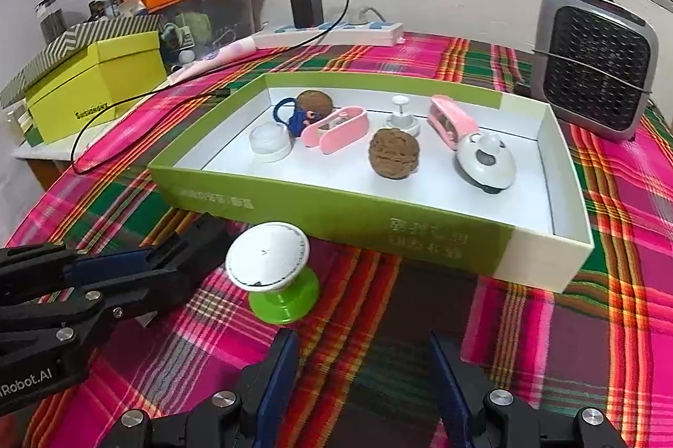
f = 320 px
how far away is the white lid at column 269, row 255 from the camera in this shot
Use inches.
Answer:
The depth is 4.7 in.
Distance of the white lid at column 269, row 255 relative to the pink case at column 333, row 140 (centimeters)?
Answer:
Straight line: 11.5 cm.
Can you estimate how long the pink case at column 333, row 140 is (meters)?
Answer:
Somewhere around 0.048 m.
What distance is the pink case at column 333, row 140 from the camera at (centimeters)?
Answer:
20.4 cm.
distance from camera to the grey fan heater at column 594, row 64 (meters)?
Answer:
Estimated at 0.180 m.
